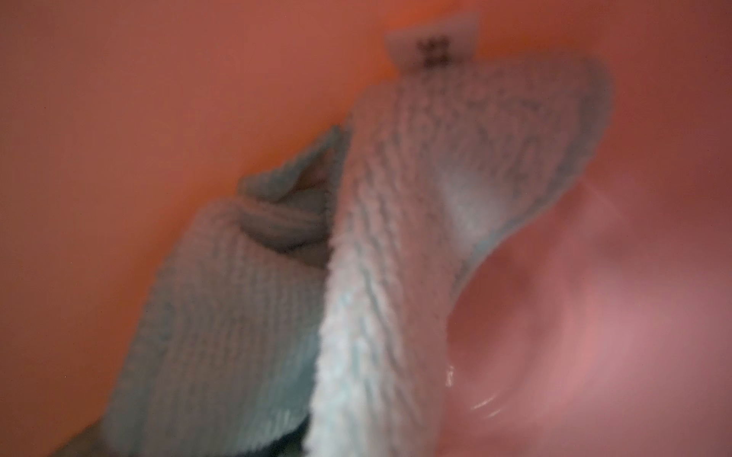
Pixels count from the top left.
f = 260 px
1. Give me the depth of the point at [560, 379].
The point at [560, 379] has a depth from the camera of 88 mm.
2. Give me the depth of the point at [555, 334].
The point at [555, 334] has a depth from the camera of 88 mm.
